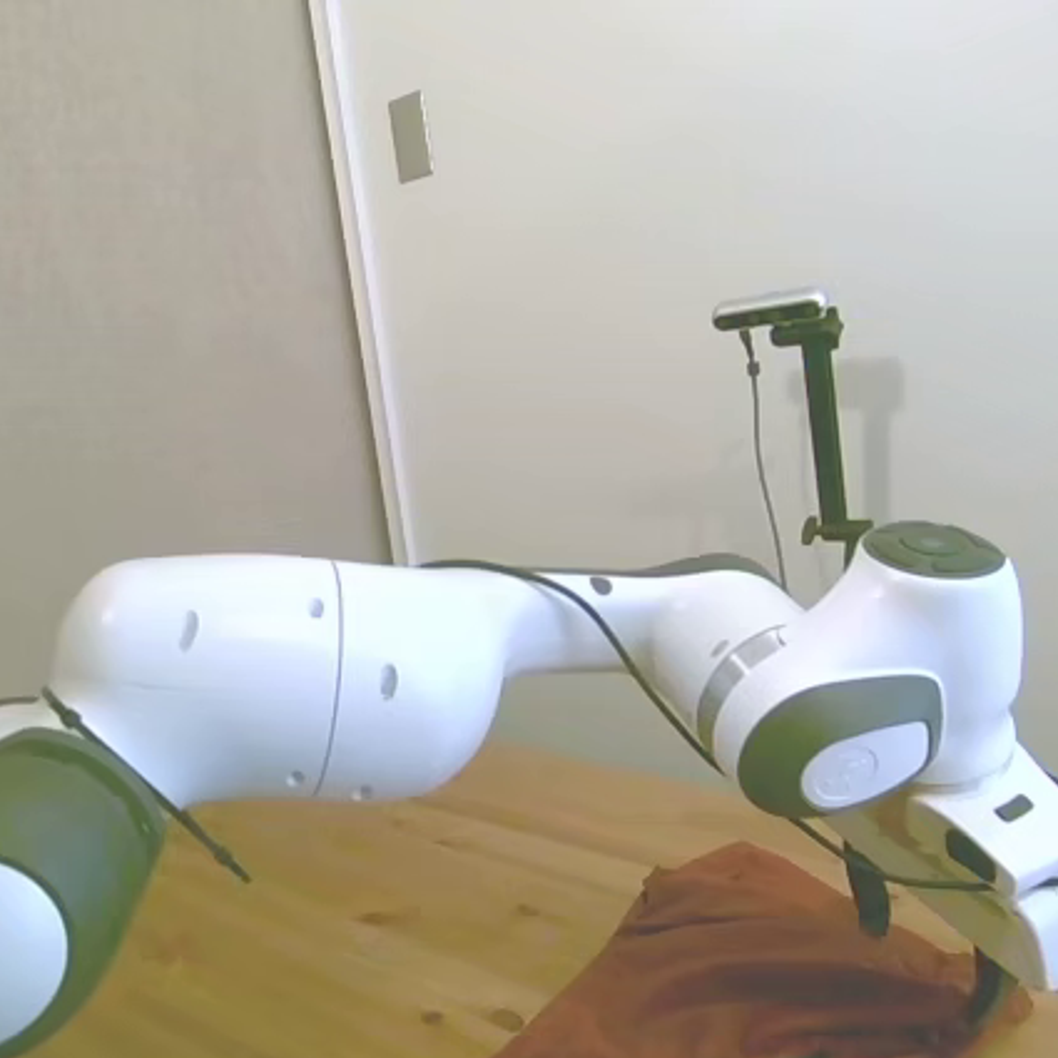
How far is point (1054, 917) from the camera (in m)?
0.523
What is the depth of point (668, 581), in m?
0.584
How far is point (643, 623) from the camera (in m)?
0.578
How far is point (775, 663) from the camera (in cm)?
50.3
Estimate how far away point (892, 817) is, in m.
0.572
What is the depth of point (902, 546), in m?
0.501
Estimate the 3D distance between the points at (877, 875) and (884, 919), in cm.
4.9
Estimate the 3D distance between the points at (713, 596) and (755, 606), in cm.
2.7
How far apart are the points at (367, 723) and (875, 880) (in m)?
0.450
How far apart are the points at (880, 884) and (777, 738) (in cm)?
27.3
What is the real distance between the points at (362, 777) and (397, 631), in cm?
6.2
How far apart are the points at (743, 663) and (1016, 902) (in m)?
0.196
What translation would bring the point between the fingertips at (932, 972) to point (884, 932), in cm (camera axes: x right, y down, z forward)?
-1.9, -1.7, 3.0
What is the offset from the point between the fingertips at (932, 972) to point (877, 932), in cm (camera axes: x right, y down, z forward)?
-2.6, -1.8, 2.6
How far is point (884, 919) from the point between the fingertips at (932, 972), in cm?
4.3
